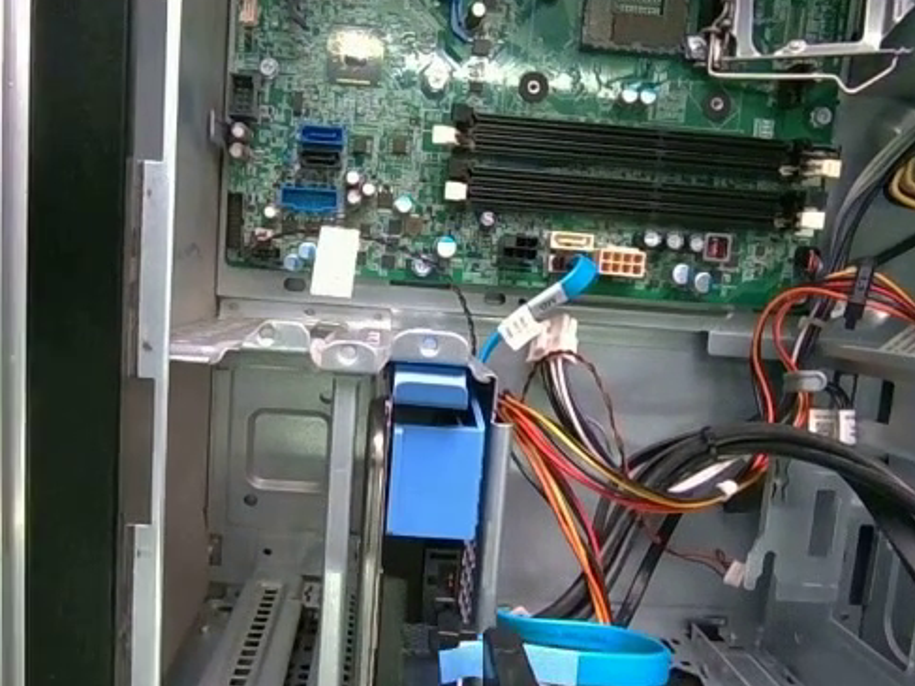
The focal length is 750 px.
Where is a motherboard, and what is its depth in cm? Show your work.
Pixel: (480, 91)
Edges: (230, 83), (833, 111)
Apparent size = sqrt((833 - 230)^2 + (111 - 83)^2) = 604 px
Actual size: about 24.0 cm
Depth = focal length * actual size / apparent size = 750 * 24.0 / 604 = 29.8 cm
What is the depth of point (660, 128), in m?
0.29
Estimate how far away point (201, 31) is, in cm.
25.2
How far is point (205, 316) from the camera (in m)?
0.28
